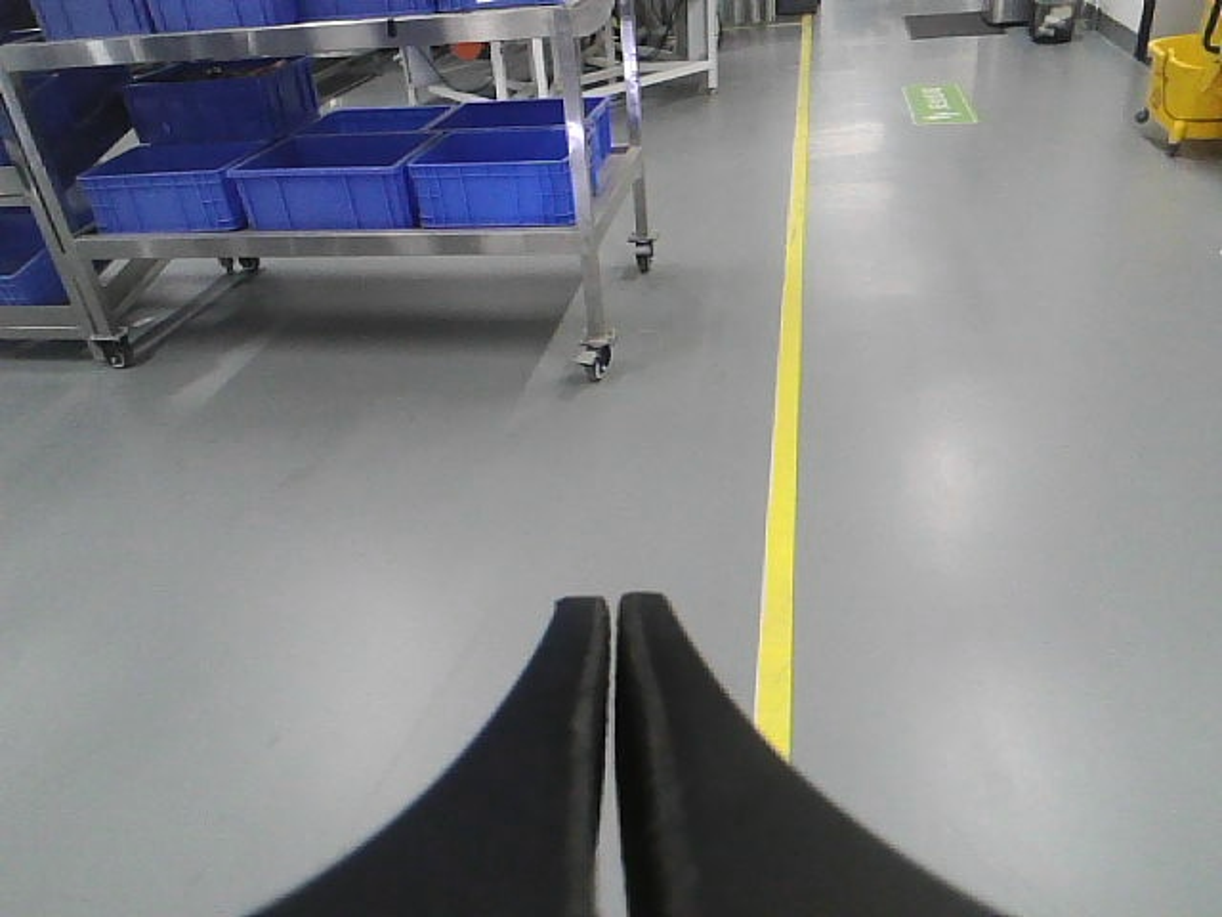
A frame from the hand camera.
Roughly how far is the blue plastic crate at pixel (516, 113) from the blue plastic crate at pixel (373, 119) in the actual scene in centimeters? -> 45.0
